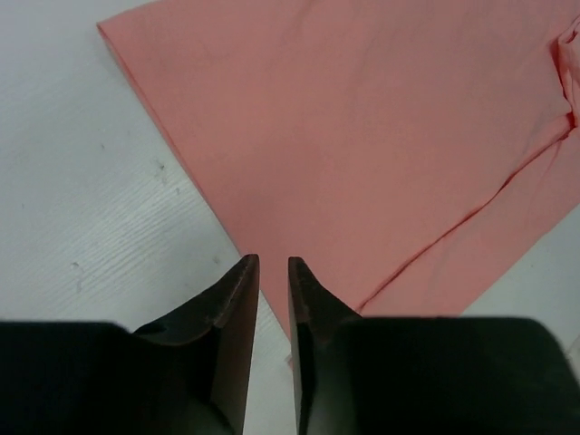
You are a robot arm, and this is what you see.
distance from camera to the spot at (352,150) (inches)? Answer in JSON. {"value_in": 12.6}
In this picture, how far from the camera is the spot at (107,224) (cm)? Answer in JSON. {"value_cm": 26.4}
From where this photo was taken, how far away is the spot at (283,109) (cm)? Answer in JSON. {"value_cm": 30.4}
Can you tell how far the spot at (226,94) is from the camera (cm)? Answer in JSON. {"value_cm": 29.0}
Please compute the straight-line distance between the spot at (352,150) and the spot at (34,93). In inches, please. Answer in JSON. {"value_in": 10.0}
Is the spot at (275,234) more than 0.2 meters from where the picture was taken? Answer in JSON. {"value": true}
